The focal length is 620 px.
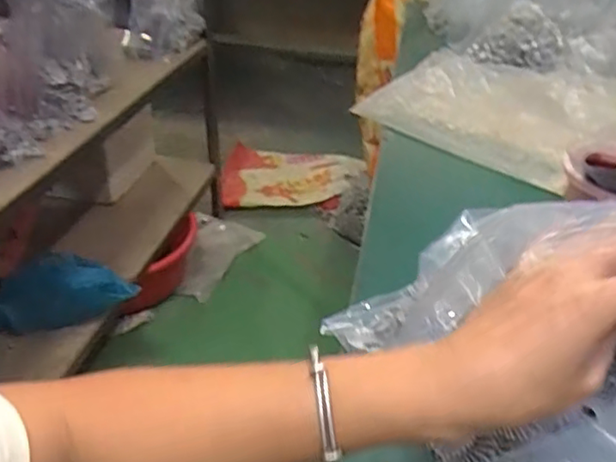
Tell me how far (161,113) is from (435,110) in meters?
1.552

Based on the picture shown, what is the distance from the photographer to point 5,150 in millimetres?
1015

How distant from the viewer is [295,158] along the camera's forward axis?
213.4 cm

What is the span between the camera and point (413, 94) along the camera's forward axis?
93.4cm

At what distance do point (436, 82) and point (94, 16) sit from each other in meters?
0.645

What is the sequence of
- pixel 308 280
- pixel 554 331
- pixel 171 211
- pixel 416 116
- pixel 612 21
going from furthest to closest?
1. pixel 308 280
2. pixel 171 211
3. pixel 612 21
4. pixel 416 116
5. pixel 554 331

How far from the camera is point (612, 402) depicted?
33.8 centimetres

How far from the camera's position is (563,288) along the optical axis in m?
0.282

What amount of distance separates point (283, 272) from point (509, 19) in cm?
95.2

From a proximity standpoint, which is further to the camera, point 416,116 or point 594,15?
point 594,15

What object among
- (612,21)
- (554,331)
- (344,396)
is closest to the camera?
(554,331)

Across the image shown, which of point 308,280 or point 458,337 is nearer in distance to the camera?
point 458,337

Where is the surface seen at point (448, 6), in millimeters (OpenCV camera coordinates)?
(287, -458, 1269)

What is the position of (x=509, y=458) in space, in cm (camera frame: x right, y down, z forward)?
(11.1, 12.5, 34.1)

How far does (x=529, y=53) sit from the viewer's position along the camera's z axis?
1073 millimetres

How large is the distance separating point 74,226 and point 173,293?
31.0 centimetres

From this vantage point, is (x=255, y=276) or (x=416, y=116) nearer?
(x=416, y=116)

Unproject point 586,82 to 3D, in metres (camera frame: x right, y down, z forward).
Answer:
(0.417, -0.223, 0.929)

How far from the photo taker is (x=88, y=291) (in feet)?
4.040

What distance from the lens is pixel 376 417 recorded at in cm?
29.2

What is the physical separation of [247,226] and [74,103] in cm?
84.7

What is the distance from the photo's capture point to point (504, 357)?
0.916 ft

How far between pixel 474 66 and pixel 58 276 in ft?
2.874
